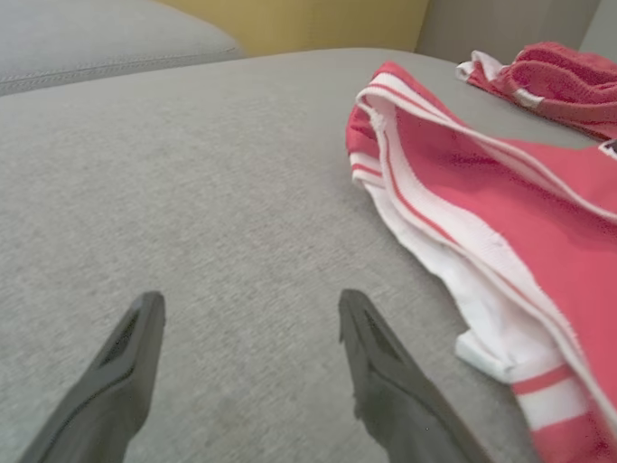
What's the depth to point <325, 426> in centimeters? No need to be exact. Reply in plain English.
12 cm from the camera.

What's the depth to point <31, 294> in centimeters? No need to be exact. Reply in plain English.
13 cm from the camera.

What's the depth to point <134, 260> in centimeters? No need to be exact. Reply in plain English.
15 cm from the camera.

What's the depth to point <303, 286> in centimeters? No need to be exact. Reply in plain English.
16 cm from the camera.

What's the depth to point <288, 33> in centimeters? No need to be exact. Reply in plain English.
68 cm from the camera.

